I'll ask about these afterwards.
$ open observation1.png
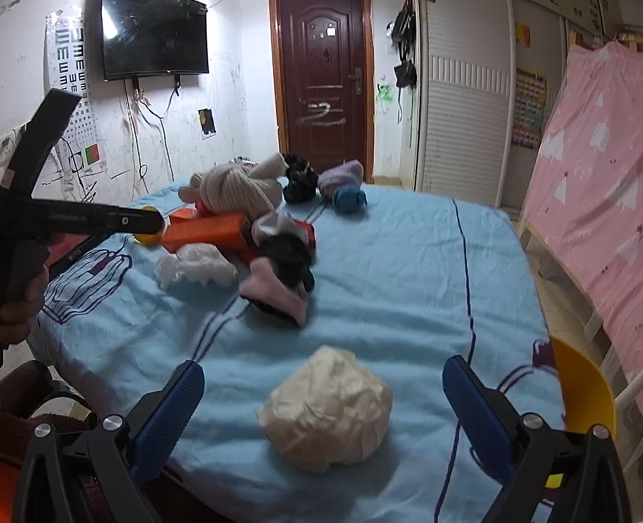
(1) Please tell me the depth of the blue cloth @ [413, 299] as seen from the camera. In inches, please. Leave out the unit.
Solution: 8.0
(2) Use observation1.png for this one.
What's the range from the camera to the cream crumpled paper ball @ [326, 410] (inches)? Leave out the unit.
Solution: 3.9
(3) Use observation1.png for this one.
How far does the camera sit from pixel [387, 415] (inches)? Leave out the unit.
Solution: 4.3
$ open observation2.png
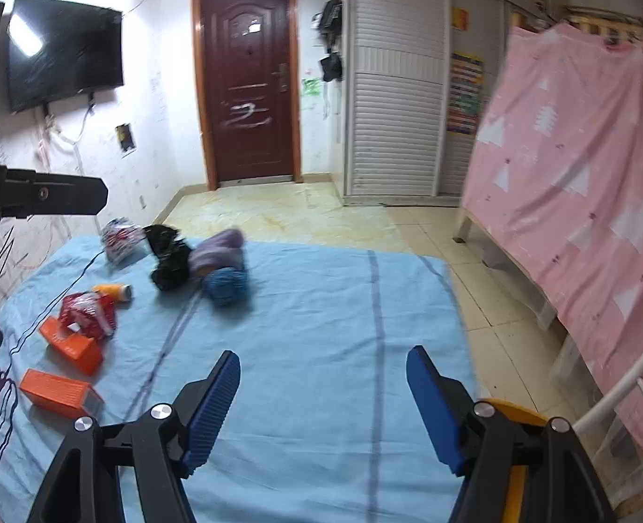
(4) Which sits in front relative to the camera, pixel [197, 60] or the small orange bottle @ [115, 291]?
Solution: small orange bottle @ [115, 291]
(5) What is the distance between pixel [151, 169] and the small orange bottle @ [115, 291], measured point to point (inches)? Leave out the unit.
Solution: 83.2
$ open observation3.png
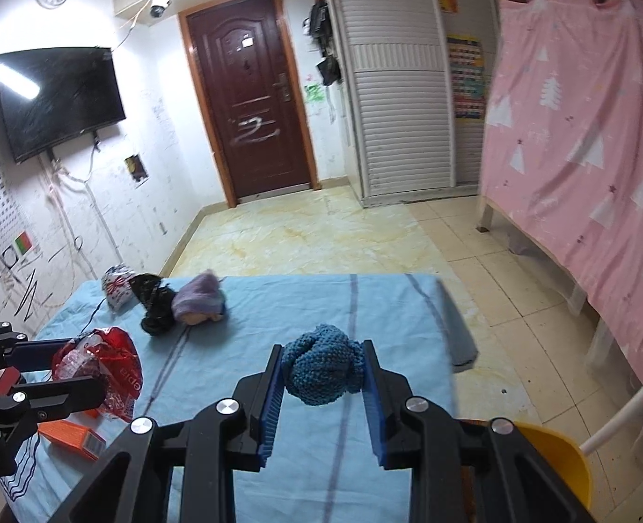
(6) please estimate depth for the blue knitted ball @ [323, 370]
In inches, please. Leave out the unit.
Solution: 3.8
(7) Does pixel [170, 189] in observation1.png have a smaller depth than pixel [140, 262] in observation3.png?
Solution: yes
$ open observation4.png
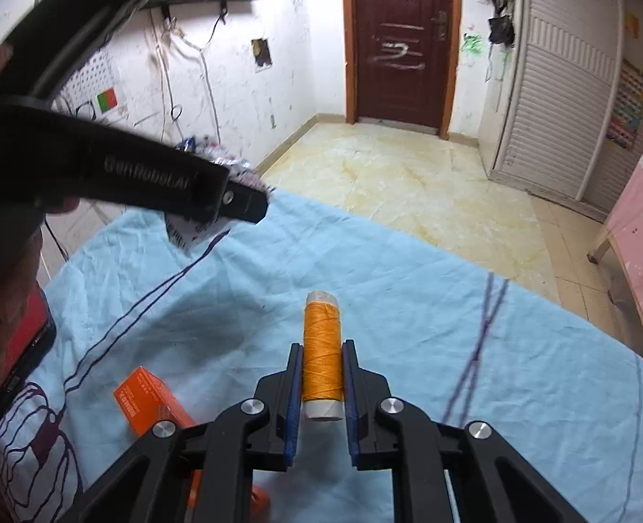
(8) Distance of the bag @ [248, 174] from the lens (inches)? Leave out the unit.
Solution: 5.2
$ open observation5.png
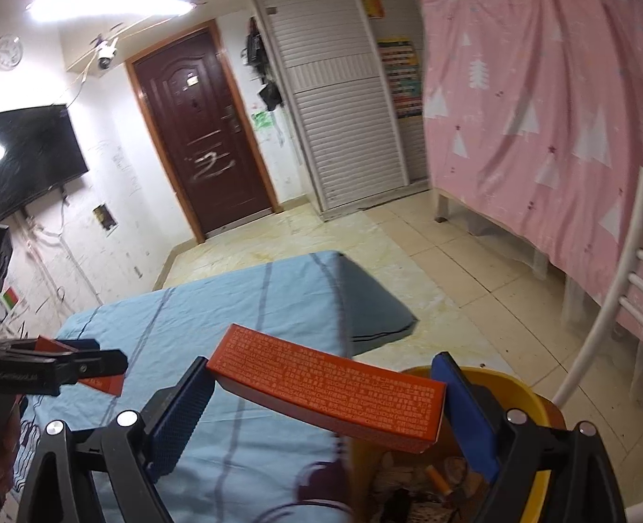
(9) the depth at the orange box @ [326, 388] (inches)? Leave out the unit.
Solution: 3.7
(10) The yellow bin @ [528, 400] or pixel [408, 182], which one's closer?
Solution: yellow bin @ [528, 400]
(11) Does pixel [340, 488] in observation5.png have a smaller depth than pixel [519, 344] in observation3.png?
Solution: yes
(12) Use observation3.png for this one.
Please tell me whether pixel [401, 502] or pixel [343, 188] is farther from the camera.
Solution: pixel [343, 188]
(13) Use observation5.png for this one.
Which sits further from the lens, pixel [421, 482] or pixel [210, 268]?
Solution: pixel [210, 268]
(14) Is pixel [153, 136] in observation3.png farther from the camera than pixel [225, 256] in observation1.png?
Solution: yes
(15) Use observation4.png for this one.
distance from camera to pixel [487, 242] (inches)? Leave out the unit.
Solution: 50.6
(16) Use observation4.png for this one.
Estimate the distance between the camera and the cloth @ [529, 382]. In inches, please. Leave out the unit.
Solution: 4.8
